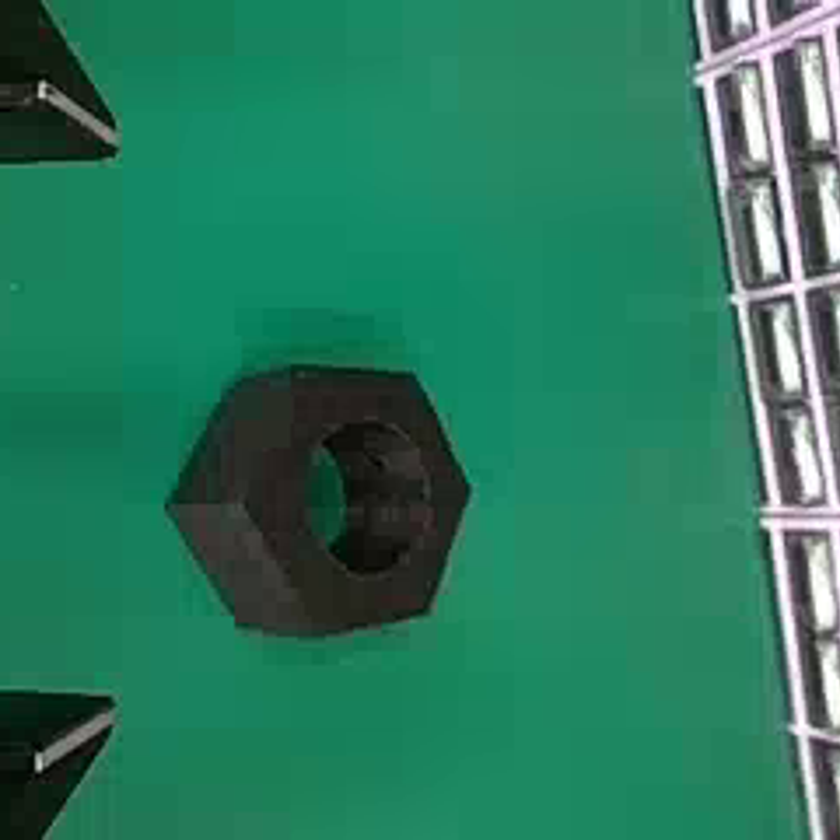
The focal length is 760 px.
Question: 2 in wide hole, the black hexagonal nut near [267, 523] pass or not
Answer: Nope

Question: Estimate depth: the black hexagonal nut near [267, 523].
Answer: Around 22.2 cm

